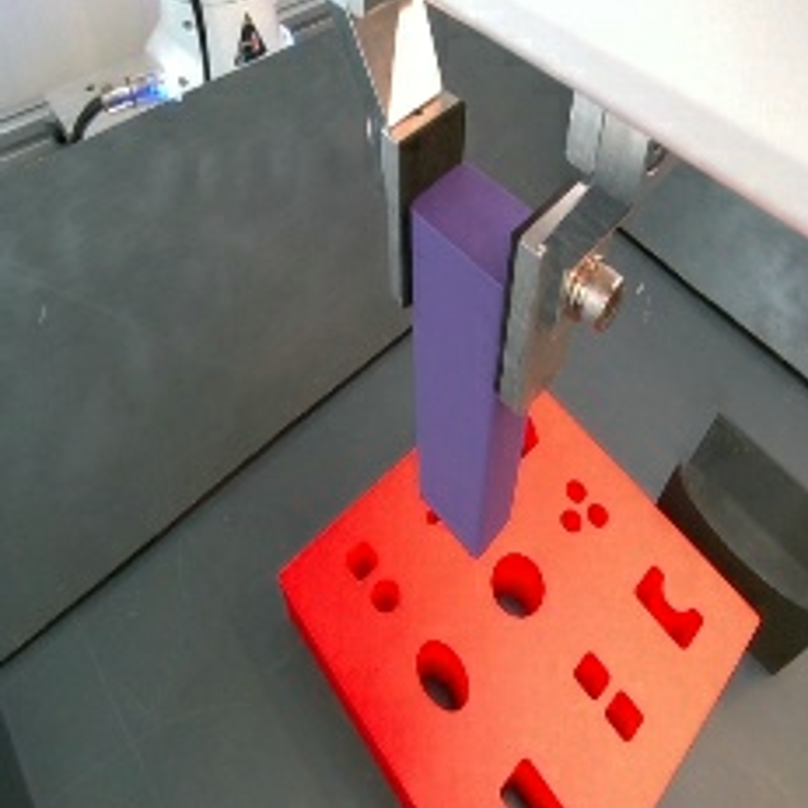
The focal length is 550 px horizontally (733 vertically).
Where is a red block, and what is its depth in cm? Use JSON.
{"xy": [529, 701], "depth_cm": 32.8}
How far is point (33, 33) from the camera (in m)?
0.576
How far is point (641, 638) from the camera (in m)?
0.351
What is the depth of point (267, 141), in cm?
42.5
